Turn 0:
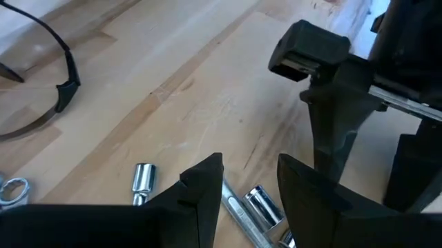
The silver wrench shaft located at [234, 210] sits 5.8 in from the camera.
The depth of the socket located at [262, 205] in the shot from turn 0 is 5.7 in.
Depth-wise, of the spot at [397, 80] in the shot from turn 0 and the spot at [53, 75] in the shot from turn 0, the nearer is the spot at [397, 80] in the shot from turn 0.
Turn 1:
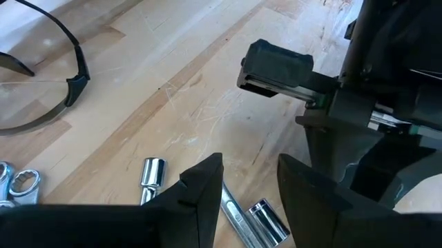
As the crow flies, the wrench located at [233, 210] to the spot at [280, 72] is 3.6 in.
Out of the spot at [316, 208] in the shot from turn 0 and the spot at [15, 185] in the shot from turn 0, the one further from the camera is the spot at [15, 185] in the shot from turn 0.
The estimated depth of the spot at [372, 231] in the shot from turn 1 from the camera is 1.8 in.
